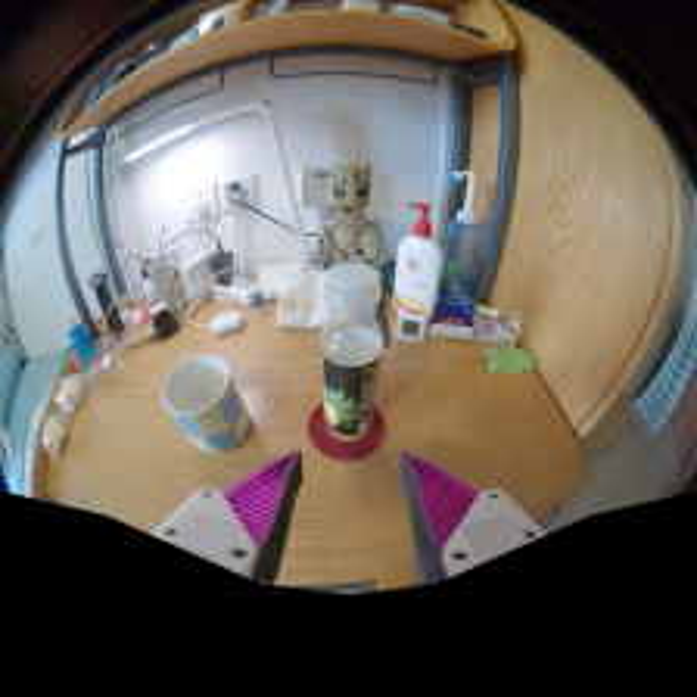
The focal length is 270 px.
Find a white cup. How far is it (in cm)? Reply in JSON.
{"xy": [200, 396], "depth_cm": 29.7}
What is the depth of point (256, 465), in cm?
26.7
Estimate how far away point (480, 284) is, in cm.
47.4
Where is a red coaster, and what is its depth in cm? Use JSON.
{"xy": [334, 449], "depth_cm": 28.1}
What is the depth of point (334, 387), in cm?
23.4
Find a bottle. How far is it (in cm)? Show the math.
Location: (353, 337)
Edge pixels: (322, 353), (381, 353)
Span in pixels = 381 - 322 = 59 px
Real span ≈ 4.8 cm
Distance from the camera = focal length * real span / span in pixels = 270 * 4.8 / 59 = 22.0 cm
